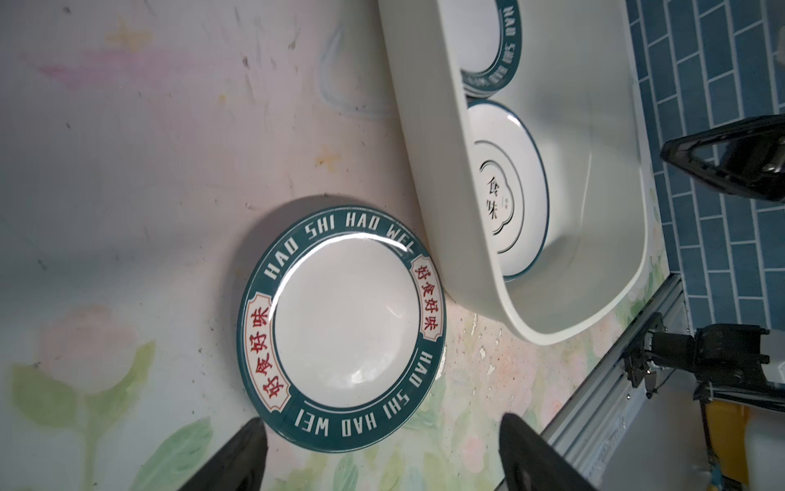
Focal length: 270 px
is the green-rimmed plate at column 342, row 319 thinner than 40 centimetres across
Return JSON.
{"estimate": true}

depth from camera for the green-rimmed plate at column 342, row 319
Answer in centimetres. Return JSON.
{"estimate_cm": 23.0}

